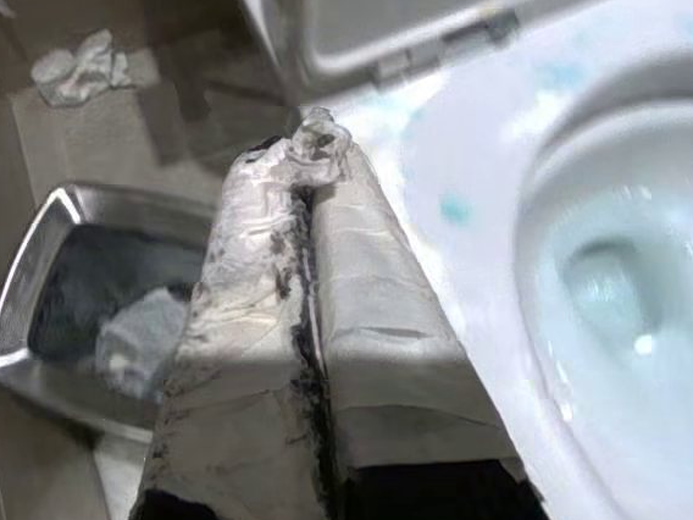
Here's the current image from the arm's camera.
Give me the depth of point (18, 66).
95.0 centimeters.
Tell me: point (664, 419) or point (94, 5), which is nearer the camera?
Point (664, 419).
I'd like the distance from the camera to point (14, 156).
92.0 centimeters.
